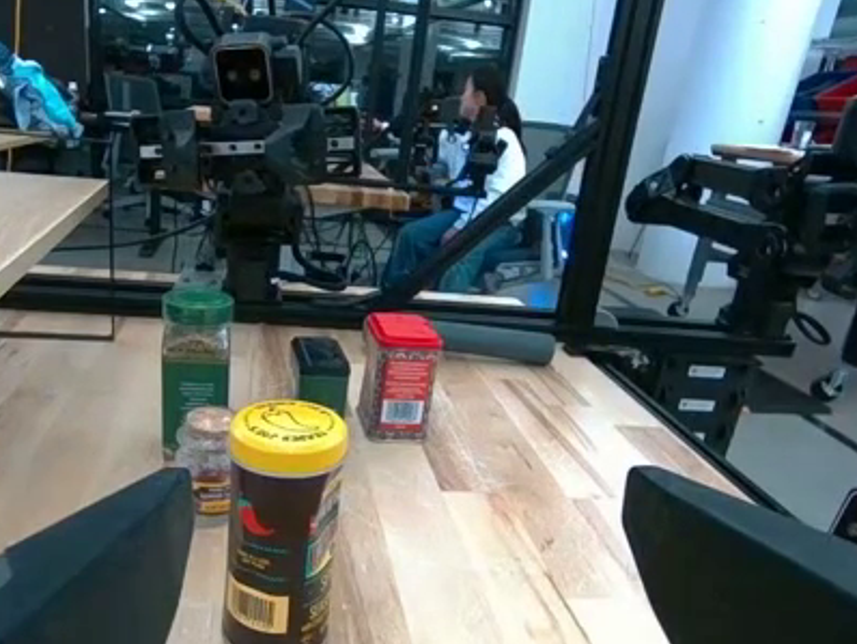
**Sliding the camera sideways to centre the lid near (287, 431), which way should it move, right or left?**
Left

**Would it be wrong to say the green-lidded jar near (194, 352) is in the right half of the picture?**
Yes

